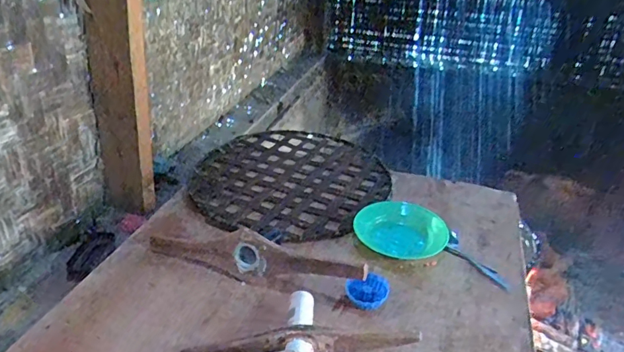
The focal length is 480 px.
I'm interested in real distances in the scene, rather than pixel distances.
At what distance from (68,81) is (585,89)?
207.9cm

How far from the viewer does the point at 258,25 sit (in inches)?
60.19

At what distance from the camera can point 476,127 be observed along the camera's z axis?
2.00 m

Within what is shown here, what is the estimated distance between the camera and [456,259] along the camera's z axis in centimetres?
80.1

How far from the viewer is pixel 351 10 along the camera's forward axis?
6.469 feet

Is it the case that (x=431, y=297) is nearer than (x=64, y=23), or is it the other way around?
(x=431, y=297)

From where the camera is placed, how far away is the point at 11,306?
2.583 ft

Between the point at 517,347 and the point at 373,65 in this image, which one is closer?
the point at 517,347

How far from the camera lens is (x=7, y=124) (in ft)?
2.50

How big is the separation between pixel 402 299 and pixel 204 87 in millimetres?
858

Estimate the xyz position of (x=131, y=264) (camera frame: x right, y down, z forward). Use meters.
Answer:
(-0.284, 0.140, 0.759)

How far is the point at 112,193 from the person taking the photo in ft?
3.33

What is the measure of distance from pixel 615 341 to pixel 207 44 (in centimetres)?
185.7

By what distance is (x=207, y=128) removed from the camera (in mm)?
1414

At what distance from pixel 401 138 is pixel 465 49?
440 mm

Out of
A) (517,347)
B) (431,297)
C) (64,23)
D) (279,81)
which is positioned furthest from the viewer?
(279,81)

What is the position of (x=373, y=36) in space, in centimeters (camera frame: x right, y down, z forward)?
(25.9, -58.3, 202.5)

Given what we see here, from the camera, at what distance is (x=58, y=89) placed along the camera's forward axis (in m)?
0.84

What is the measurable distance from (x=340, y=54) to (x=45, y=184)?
1.48 m

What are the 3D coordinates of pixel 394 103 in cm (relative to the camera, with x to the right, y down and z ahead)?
(36.3, -31.7, 211.5)

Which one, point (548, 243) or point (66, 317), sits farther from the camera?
point (548, 243)

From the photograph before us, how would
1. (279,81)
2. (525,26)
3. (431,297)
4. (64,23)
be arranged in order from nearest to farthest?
(431,297) < (64,23) < (279,81) < (525,26)

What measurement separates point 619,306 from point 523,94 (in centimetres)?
96.0
